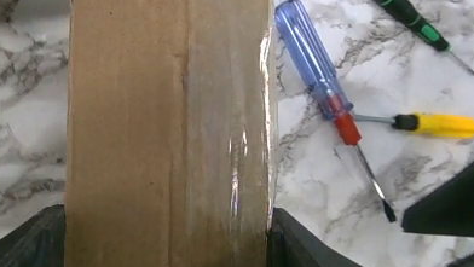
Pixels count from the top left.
If the photo were rotated 90 degrees clockwise, which would be further right: the blue screwdriver at pixel (312,62) or the yellow-handled screwdriver at pixel (441,126)?
the blue screwdriver

Going left to right through the image, is the blue screwdriver at pixel (312,62) the first of the yellow-handled screwdriver at pixel (441,126) and the blue screwdriver at pixel (312,62) you would count?
yes

If the aim is to nudge the yellow-handled screwdriver at pixel (441,126) so it ends up nearer the blue screwdriver at pixel (312,62), should the gripper contact the yellow-handled screwdriver at pixel (441,126) on its left or right side from the camera's perspective?
right

Rotate this image 180 degrees: would the yellow-handled screwdriver at pixel (441,126) then appear lower than the blue screwdriver at pixel (312,62)?
no

